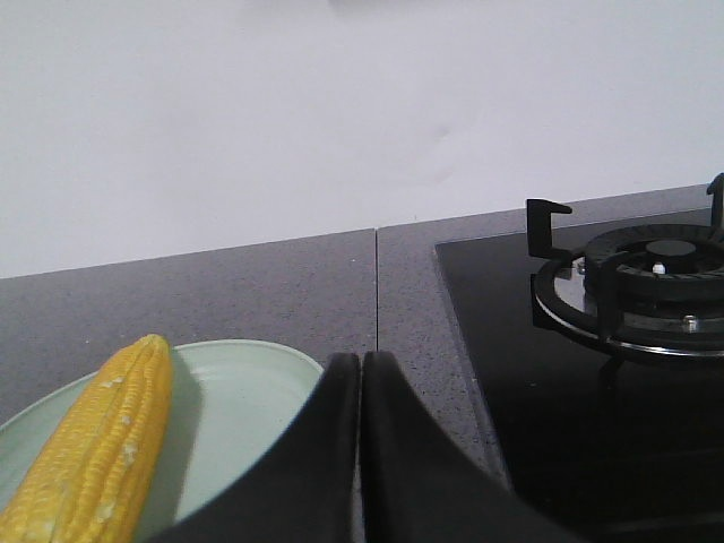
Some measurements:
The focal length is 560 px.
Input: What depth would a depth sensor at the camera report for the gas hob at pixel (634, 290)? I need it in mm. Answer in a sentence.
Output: The distance between the lens and the gas hob at pixel (634, 290) is 355 millimeters.
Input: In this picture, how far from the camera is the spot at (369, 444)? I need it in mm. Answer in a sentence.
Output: The camera sees the spot at (369, 444) at a depth of 86 millimeters.
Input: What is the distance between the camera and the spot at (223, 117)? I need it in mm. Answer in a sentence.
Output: The spot at (223, 117) is at a depth of 629 millimeters.
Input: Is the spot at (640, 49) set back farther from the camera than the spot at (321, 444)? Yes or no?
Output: Yes.
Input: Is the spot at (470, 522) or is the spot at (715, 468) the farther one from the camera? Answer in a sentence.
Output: When the spot at (470, 522) and the spot at (715, 468) are compared by camera distance, the farther is the spot at (715, 468).
